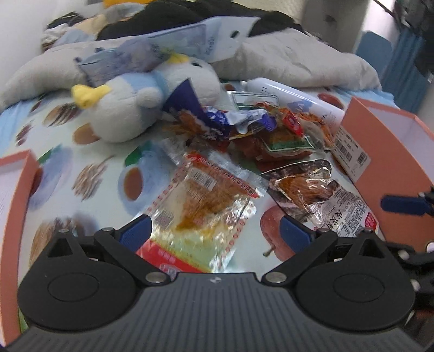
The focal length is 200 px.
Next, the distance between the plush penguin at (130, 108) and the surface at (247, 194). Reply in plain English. The 3D distance between the plush penguin at (130, 108) and the surface at (247, 194) comes to 18.4cm.
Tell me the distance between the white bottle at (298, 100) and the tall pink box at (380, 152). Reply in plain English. The estimated distance from the tall pink box at (380, 152) to the white bottle at (298, 100) is 19.2cm.
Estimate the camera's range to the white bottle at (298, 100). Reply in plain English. In camera coordinates, the white bottle at (298, 100) has a depth of 36.3cm.
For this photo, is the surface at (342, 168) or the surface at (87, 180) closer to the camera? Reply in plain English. Of the two, the surface at (342, 168) and the surface at (87, 180), the one nearest the camera is the surface at (87, 180).
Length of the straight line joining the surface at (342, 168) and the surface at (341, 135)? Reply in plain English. Measured in 3D, the distance from the surface at (342, 168) to the surface at (341, 135) is 6.0cm.
